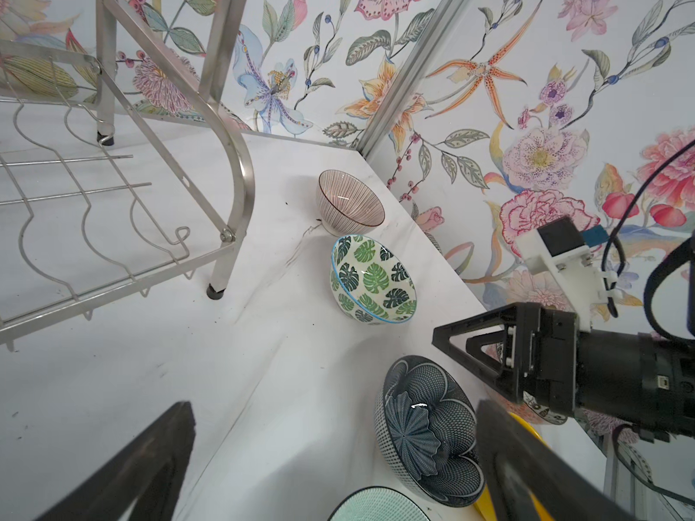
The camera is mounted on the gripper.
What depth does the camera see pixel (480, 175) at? about 24.1 in
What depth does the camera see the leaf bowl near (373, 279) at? about 16.3 in
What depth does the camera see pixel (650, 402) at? about 7.7 in
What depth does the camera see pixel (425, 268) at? about 21.4 in
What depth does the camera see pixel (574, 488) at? about 2.5 in
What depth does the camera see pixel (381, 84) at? about 26.4 in
